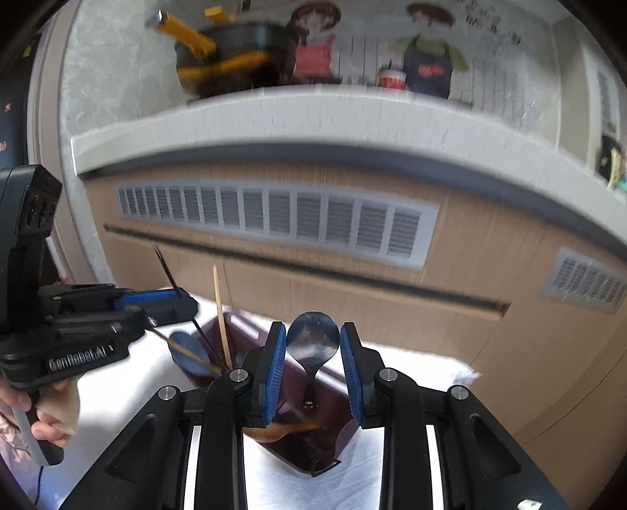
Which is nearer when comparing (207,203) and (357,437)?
(357,437)

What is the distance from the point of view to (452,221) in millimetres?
231

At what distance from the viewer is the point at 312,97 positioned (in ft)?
0.614

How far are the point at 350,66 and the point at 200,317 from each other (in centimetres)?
81.6

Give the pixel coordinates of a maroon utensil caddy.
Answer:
(333,428)

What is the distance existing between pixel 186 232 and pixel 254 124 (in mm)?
225

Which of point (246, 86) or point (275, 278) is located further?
point (246, 86)

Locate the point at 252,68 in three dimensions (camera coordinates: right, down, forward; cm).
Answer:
(-12.5, -41.1, 36.6)

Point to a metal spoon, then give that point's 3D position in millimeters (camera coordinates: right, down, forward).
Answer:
[312, 340], at (0, 43, 135)

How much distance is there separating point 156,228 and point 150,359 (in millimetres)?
236

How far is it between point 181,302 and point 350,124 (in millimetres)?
206

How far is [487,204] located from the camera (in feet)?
0.677

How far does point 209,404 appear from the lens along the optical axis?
0.221 feet

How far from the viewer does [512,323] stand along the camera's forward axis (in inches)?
10.28

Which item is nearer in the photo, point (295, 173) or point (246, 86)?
point (295, 173)

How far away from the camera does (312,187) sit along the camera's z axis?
263mm

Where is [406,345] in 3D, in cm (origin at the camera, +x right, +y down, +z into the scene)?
(14.6, 12.1, 33.9)

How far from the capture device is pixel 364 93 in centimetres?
17.3

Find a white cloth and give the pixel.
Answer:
(118, 392)

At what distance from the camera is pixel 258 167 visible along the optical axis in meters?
0.268
